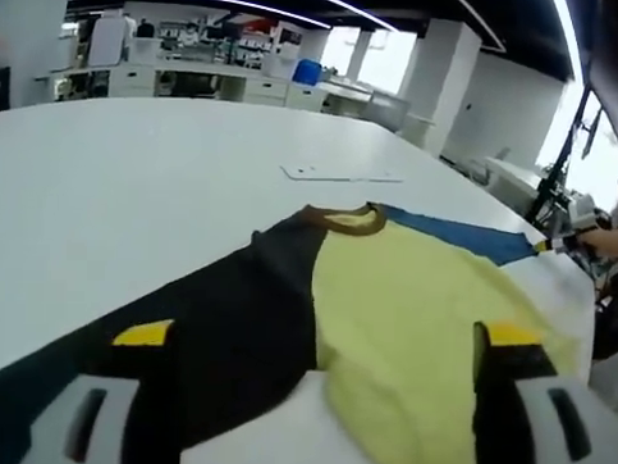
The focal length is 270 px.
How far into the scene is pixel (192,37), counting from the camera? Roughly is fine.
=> 460 centimeters
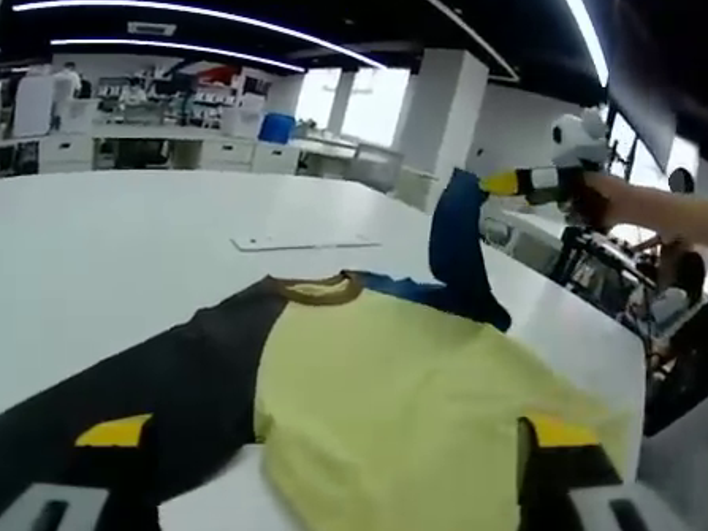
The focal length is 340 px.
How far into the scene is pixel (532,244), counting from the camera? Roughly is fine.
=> 234 centimeters
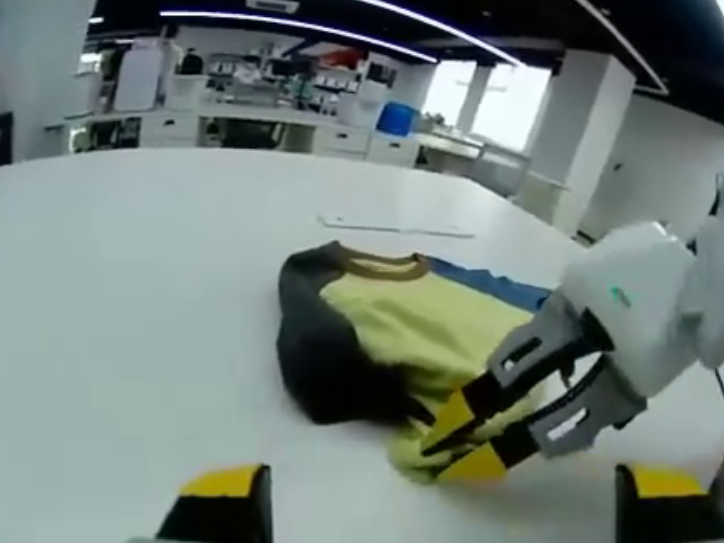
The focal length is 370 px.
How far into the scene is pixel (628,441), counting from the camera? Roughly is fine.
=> 24 centimeters
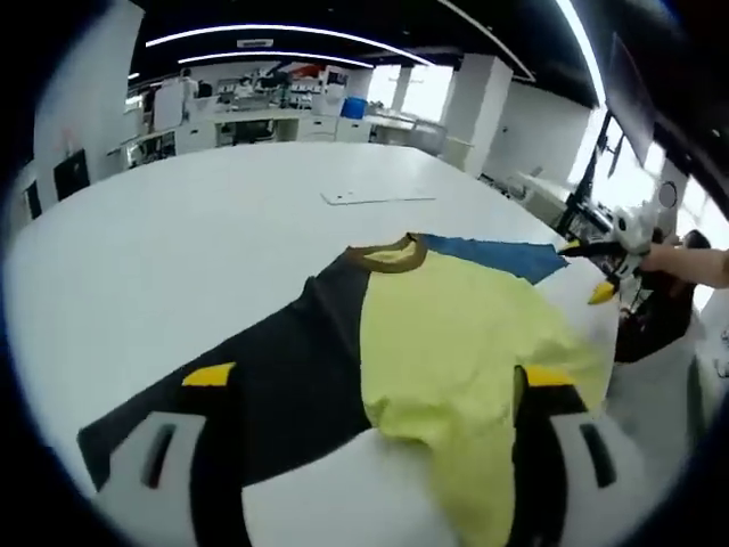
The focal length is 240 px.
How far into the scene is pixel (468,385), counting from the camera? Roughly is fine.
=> 21 centimeters
